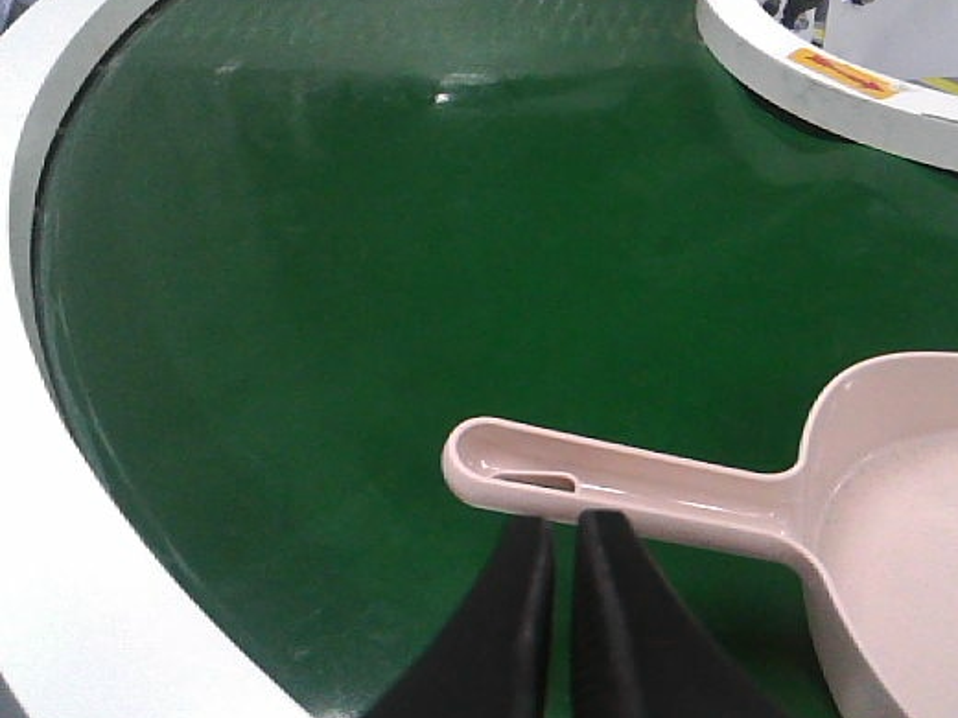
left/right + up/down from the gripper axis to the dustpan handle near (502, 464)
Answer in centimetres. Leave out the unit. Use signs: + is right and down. (-1.8, 7.5)
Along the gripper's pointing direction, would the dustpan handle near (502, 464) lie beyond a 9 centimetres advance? yes
